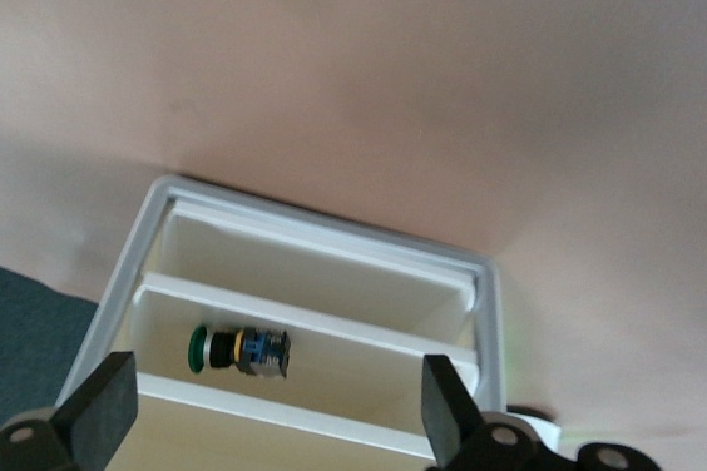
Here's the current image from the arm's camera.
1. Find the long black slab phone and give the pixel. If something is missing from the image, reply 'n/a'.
n/a
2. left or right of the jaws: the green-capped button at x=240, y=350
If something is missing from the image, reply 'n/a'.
left
